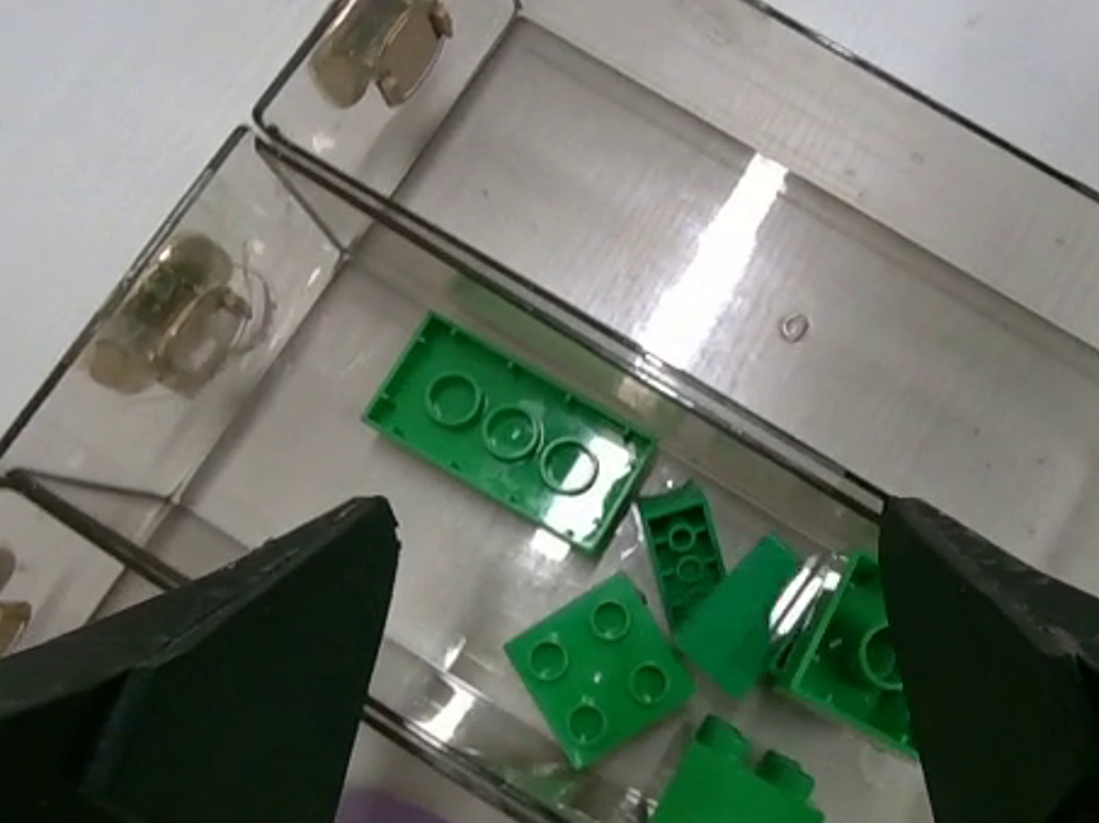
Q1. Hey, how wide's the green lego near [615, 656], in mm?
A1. The green lego near [615, 656]: about 32 mm.

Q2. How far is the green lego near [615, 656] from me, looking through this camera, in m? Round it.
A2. Its depth is about 0.21 m.

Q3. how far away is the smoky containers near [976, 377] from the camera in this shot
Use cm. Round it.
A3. About 24 cm from the camera.

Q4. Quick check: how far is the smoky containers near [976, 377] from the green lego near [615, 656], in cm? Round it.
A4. Approximately 12 cm.

